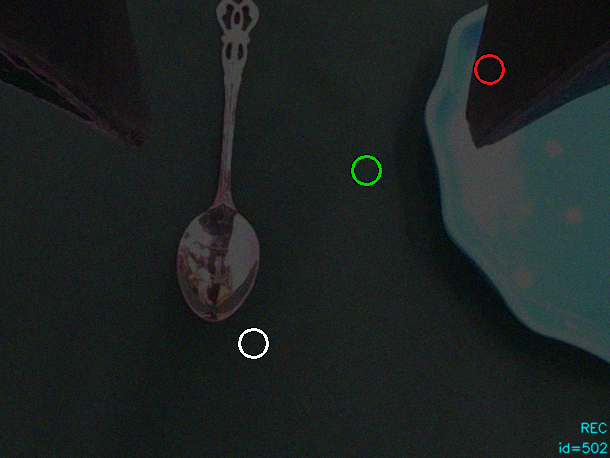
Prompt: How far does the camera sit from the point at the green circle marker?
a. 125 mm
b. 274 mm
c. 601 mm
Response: b.

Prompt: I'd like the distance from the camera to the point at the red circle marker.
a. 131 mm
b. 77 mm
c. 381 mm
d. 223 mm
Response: a.

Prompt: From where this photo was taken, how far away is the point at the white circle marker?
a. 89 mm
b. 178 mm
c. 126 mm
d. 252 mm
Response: d.

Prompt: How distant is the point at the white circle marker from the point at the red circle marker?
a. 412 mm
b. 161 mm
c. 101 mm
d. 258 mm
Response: b.

